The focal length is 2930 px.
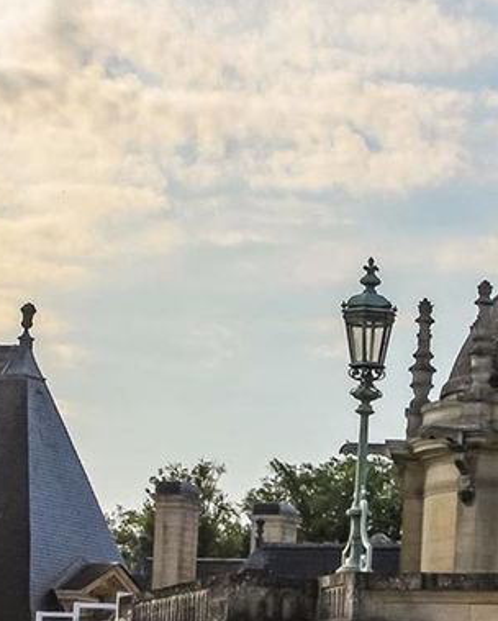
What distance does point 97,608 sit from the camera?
3086 cm

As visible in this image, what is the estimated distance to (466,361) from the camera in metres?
37.9

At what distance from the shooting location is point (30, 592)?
4637 centimetres

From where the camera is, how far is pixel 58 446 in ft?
161

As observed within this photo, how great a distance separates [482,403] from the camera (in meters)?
36.8

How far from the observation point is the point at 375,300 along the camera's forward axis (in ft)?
77.6

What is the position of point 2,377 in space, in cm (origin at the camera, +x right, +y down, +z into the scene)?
(-415, 113, 4948)

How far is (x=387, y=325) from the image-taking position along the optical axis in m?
23.6

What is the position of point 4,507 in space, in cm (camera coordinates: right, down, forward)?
(-398, 320, 4773)

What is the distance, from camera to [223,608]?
23481mm

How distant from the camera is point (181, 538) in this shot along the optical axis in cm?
5342
